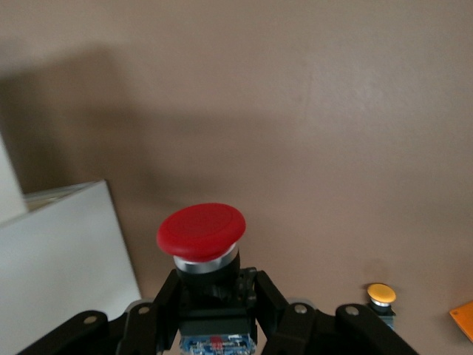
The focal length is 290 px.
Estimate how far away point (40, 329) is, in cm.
30.7
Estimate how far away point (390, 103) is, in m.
0.386
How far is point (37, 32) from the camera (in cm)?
41.9
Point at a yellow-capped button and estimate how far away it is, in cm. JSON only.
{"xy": [381, 293], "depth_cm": 43.4}
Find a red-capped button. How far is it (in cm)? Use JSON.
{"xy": [197, 233], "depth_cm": 11.7}
